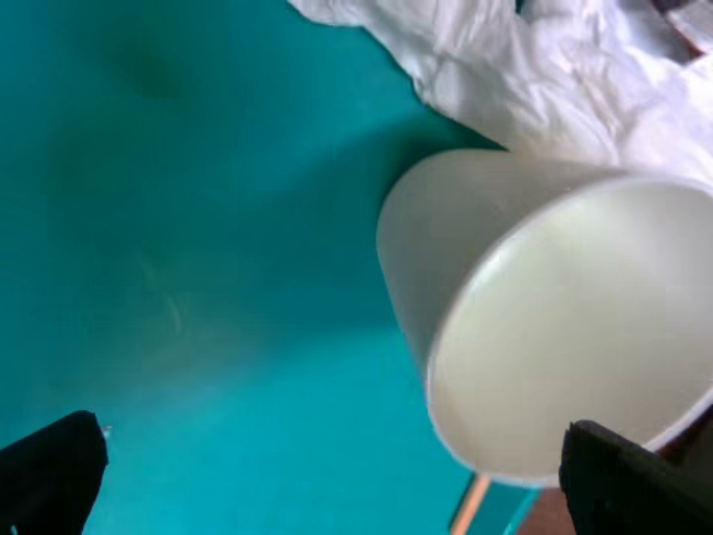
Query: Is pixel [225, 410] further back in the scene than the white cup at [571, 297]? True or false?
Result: True
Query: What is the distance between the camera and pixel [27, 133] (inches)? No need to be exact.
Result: Around 6 inches
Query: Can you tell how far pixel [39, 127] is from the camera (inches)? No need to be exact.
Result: Around 6 inches
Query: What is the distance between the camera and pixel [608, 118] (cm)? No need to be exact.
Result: Around 13 centimetres
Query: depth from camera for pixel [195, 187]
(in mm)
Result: Around 156 millimetres
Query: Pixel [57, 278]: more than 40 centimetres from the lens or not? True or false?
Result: False
